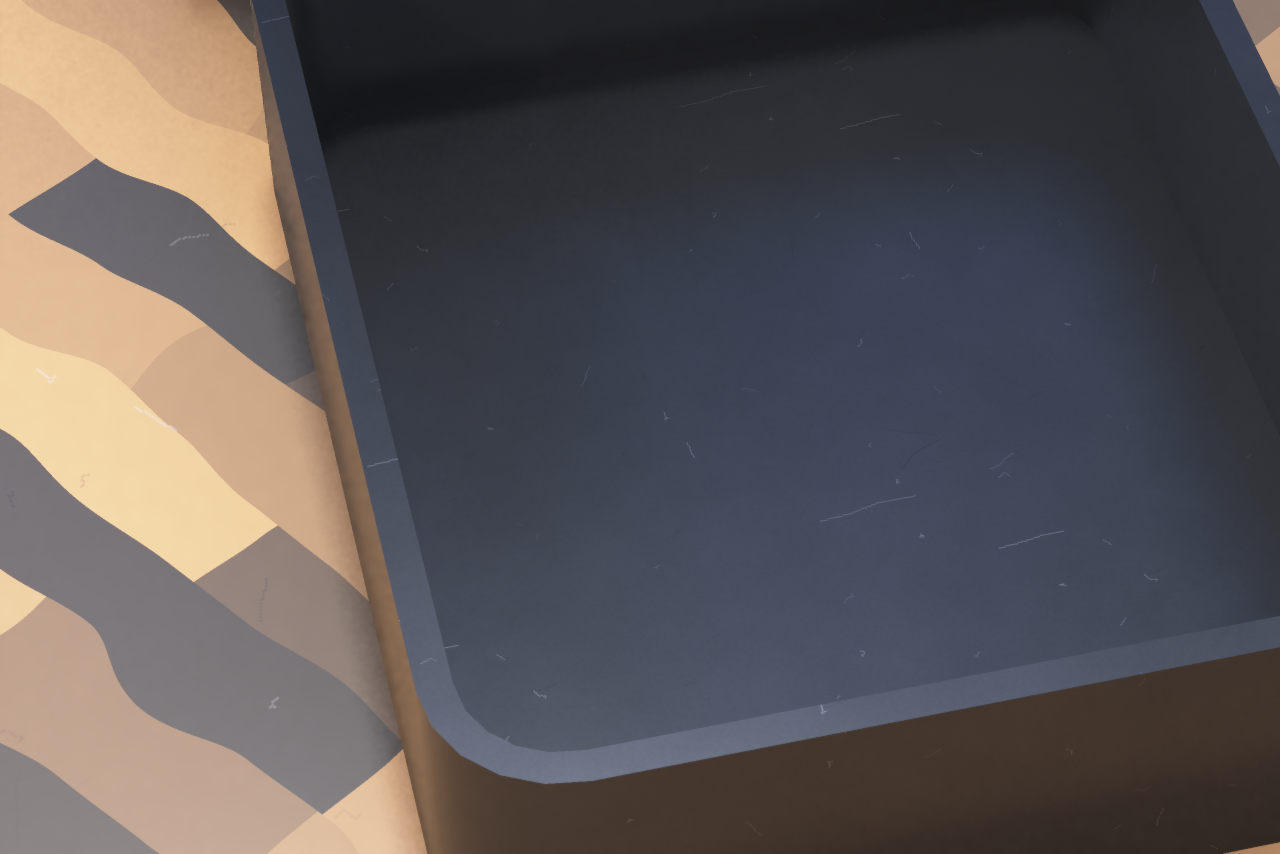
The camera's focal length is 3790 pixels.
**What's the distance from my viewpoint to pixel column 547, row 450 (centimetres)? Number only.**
90.9

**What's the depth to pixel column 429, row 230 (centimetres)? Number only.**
95.8

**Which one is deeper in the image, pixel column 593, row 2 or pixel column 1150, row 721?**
pixel column 593, row 2

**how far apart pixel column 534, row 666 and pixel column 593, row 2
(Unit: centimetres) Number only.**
20.0

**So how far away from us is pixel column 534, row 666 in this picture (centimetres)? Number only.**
86.5

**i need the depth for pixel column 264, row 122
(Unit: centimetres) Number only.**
99.0

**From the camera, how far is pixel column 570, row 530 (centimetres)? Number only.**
89.2

